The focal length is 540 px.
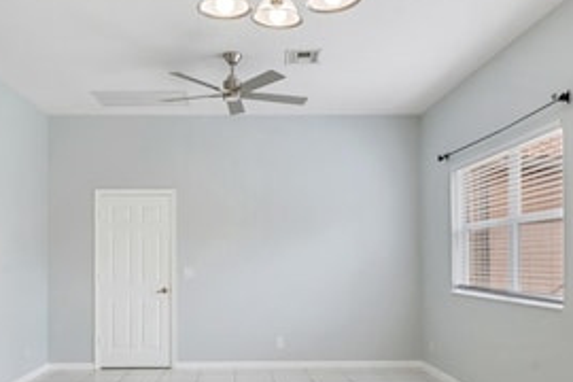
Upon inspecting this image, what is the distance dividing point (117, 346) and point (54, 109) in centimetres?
267

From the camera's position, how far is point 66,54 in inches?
164

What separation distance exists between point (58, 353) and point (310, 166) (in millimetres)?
3508

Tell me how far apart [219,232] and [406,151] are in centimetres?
228

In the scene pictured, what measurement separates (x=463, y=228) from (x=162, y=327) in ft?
10.8

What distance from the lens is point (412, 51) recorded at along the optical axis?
4422 mm

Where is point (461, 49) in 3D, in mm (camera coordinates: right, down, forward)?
(1308, -1045, 4425)

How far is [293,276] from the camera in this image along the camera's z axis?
19.7ft

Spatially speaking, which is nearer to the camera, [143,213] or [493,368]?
[493,368]

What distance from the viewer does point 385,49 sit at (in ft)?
14.3

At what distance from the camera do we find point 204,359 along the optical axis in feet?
19.0

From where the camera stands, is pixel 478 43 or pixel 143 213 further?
pixel 143 213

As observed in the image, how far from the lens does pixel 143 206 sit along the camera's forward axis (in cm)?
592

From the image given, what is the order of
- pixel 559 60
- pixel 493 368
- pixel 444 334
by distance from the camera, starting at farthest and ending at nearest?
pixel 444 334 > pixel 493 368 > pixel 559 60

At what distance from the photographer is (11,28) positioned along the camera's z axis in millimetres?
3707

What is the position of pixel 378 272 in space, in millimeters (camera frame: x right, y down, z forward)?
(999, 951, 6083)

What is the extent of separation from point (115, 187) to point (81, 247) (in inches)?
30.2

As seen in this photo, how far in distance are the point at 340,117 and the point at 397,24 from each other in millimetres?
2374

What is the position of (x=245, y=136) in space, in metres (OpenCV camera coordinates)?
(-0.50, -0.57, 6.09)

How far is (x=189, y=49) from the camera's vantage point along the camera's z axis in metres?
4.18

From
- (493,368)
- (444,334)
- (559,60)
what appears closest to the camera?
(559,60)

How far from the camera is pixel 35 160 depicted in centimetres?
547

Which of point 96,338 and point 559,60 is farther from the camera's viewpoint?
point 96,338
